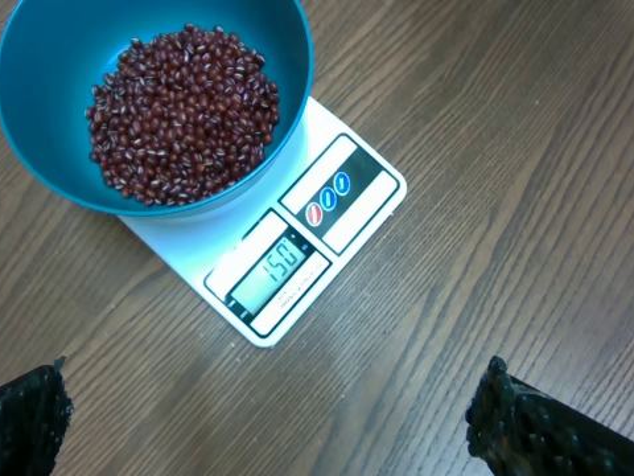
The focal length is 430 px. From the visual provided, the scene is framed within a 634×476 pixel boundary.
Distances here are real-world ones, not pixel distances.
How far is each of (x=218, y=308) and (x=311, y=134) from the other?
134mm

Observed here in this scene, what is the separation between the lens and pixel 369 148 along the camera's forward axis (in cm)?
30.1

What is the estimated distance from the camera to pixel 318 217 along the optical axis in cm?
28.9

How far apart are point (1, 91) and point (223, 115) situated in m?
0.12

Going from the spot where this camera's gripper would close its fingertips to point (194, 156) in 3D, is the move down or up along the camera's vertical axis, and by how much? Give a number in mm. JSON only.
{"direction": "up", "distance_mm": 83}

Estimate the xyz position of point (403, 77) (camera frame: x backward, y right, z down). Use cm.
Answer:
(-33.6, 6.5, -12.3)

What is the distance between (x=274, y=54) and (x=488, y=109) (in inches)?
6.67

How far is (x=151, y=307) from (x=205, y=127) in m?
0.13

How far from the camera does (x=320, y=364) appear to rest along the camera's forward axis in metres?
0.29

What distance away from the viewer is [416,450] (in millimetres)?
280

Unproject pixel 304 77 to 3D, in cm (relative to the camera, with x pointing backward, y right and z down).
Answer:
(-22.3, -0.7, -8.3)

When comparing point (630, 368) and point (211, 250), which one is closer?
point (211, 250)

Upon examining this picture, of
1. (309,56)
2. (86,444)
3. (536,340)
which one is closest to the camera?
(309,56)

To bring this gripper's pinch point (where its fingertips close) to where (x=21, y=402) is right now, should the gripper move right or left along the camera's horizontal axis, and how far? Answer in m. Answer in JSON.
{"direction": "left", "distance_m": 0.046}

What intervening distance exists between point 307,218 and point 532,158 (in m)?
0.17

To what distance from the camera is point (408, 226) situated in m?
0.31

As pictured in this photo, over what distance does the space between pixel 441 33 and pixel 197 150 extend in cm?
22.1

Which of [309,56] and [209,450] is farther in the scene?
[209,450]

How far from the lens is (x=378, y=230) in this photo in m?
0.31

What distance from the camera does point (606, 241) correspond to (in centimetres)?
31.8

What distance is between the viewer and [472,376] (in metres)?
0.29

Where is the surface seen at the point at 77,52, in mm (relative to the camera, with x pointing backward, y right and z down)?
(-256, -151, -117)

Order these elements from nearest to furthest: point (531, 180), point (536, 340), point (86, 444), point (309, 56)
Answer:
point (309, 56), point (86, 444), point (536, 340), point (531, 180)

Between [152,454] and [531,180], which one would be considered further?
[531,180]

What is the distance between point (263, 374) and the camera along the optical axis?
0.926 ft

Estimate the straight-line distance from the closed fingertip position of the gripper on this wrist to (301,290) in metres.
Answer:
0.19

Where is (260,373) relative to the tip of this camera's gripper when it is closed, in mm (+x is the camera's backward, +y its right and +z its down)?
(-188, -28, 56)
